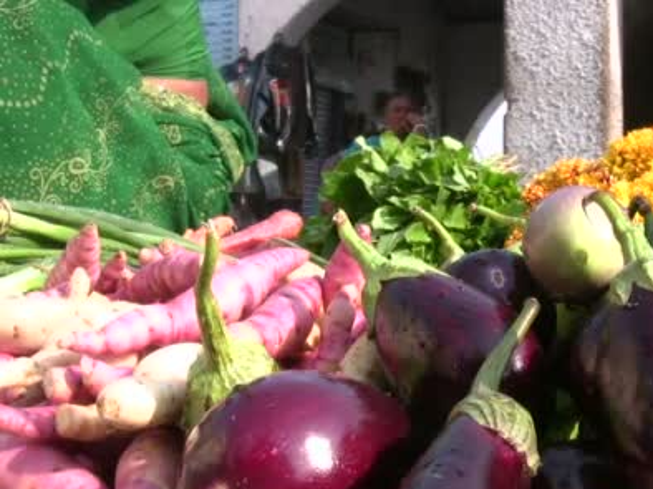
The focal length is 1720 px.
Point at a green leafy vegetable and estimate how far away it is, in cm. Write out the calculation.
Pixel: (416, 186)
Edge pixels: (325, 199), (521, 193)
Size in pixels = √((521 − 325)² + (199 − 193)²) = 196 px
True size ≈ 21.7 cm
Distance from the camera = focal length × true size ÷ size in pixels = 1720 × 21.7 ÷ 196 = 190.4 cm
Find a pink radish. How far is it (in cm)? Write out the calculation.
Pixel: (183, 307)
Edge pixels: (80, 352), (307, 257)
Size in pixels = √((307 − 80)² + (352 − 257)²) = 246 px
True size ≈ 15.7 cm
Distance from the camera = focal length × true size ÷ size in pixels = 1720 × 15.7 ÷ 246 = 109.8 cm
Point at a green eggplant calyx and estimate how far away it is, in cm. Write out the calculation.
Pixel: (217, 348)
Edge pixels: (211, 224), (219, 401)
Size in pixels = √((219 − 211)² + (401 − 224)²) = 177 px
True size ≈ 9.1 cm
Distance from the camera = focal length × true size ÷ size in pixels = 1720 × 9.1 ÷ 177 = 88.4 cm
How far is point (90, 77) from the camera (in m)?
1.639
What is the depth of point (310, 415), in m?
0.809
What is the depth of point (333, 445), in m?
0.807
